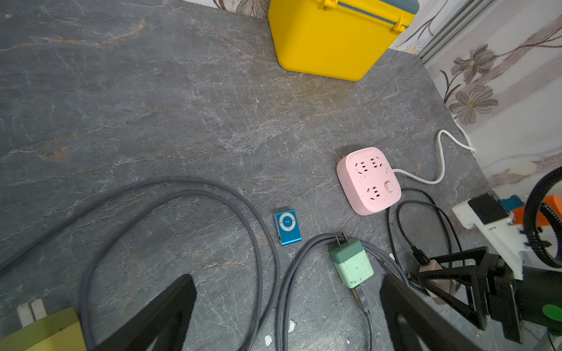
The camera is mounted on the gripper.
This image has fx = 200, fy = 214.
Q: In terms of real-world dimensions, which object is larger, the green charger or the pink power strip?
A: the pink power strip
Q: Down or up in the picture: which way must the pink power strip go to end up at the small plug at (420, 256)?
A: down
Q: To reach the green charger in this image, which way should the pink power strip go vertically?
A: down
